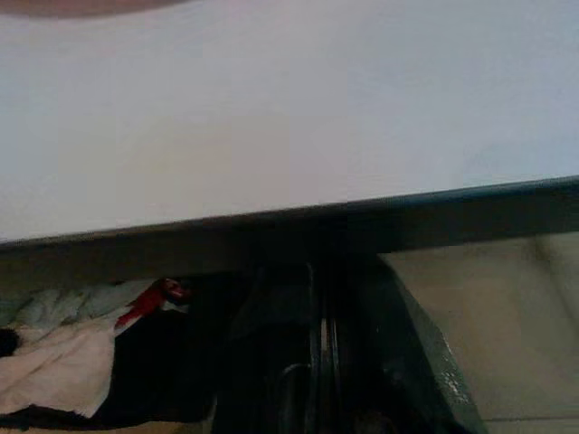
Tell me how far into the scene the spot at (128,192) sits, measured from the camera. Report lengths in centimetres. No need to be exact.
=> around 8 cm
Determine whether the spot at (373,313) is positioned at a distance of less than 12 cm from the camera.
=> yes
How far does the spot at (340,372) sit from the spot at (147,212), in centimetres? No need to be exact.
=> around 5 cm
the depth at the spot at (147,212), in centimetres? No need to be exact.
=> around 7 cm
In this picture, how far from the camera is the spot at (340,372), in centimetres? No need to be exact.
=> around 6 cm
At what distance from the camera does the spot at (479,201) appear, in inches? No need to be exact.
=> around 3 in
